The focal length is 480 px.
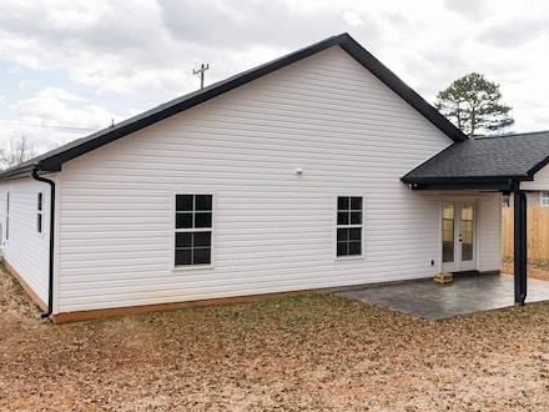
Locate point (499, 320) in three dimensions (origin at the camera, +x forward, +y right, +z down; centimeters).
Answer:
(843, 393, 198)

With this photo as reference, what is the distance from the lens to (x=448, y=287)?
1120 cm

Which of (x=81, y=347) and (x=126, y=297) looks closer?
(x=81, y=347)

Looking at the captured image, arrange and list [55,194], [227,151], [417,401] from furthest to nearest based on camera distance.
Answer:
[227,151], [55,194], [417,401]

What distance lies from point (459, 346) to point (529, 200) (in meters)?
19.4

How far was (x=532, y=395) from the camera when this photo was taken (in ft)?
16.9

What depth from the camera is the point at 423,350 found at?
6.75 meters

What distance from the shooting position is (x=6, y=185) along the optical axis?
14.4 metres

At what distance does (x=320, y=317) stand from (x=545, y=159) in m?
5.45

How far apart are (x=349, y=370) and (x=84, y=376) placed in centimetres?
317

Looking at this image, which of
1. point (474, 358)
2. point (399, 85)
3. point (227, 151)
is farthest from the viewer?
point (399, 85)

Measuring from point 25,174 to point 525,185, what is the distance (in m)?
9.83

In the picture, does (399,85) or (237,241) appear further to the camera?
(399,85)

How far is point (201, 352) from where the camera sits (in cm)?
660

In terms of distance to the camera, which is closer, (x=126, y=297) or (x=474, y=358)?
(x=474, y=358)

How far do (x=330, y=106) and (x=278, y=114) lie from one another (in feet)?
4.48

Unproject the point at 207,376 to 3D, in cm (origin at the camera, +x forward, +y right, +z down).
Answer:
(572, -79, 200)

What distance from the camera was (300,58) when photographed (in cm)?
1008

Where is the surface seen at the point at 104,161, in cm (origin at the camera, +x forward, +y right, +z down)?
(820, -293, -77)

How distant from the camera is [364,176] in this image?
11.1m

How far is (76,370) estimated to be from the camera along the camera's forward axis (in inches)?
232

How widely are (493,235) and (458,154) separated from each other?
9.44ft

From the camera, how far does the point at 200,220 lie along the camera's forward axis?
9191 millimetres
